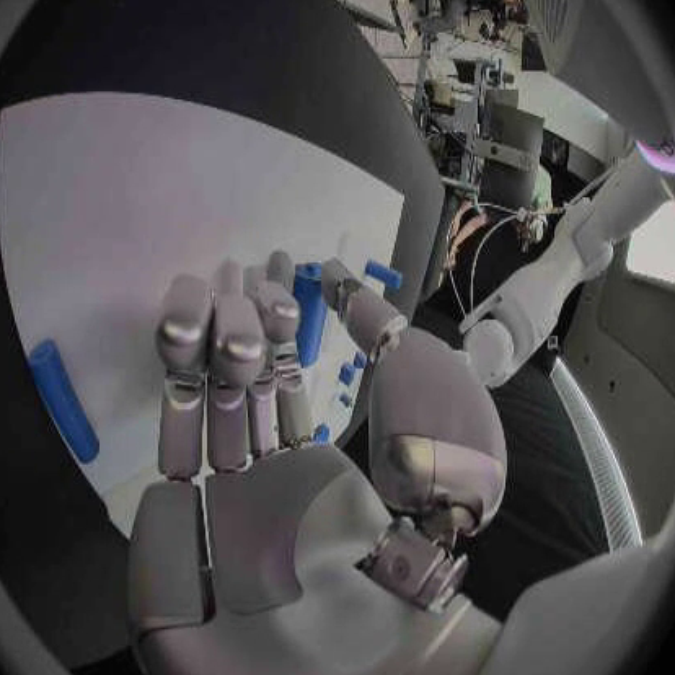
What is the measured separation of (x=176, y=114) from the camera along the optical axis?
0.195 feet

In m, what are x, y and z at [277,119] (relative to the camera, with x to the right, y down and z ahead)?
(-0.034, -0.107, 0.105)

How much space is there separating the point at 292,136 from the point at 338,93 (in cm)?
6.1

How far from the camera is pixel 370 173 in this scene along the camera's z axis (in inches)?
8.33

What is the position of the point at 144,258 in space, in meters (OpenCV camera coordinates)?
(-0.089, -0.028, 0.073)

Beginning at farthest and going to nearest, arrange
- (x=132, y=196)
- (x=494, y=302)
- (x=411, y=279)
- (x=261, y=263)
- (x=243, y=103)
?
(x=411, y=279) > (x=494, y=302) > (x=261, y=263) > (x=243, y=103) > (x=132, y=196)

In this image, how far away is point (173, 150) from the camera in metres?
0.066

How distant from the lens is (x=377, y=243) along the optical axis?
0.273m

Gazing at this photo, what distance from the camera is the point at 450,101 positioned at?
2.920ft

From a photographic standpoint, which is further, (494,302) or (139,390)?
(494,302)

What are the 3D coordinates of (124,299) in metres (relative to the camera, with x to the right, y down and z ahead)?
(-0.099, -0.013, 0.071)

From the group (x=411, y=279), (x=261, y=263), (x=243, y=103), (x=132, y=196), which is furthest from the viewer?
(x=411, y=279)

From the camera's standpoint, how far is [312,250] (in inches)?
6.74

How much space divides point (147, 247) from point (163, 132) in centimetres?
4.3

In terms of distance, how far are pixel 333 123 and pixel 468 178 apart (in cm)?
123.2

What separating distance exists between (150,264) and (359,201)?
7.44 inches

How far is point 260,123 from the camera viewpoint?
3.75 inches

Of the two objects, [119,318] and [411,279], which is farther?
[411,279]

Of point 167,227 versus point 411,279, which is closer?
point 167,227

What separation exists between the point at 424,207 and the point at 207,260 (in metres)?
0.462

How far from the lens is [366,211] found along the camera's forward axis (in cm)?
22.2

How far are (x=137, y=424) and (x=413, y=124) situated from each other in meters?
0.412

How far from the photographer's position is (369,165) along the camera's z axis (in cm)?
20.3
